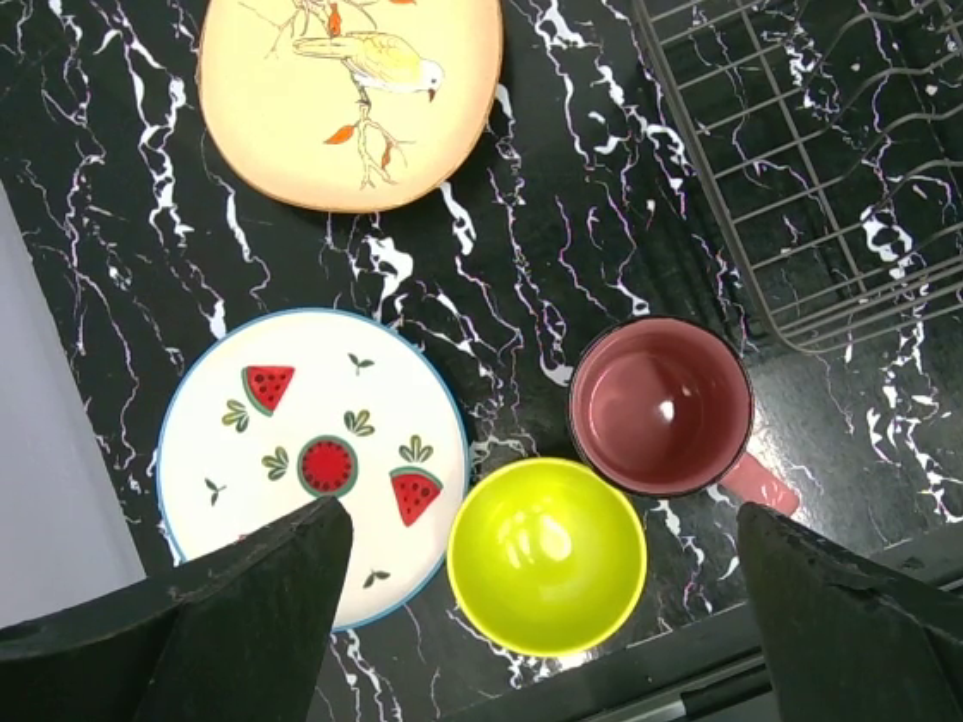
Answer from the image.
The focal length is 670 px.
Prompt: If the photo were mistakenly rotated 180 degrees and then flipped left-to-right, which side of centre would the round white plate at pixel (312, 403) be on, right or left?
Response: left

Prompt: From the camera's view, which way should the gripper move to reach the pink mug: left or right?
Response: right

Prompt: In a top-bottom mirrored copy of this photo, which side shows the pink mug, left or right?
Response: right

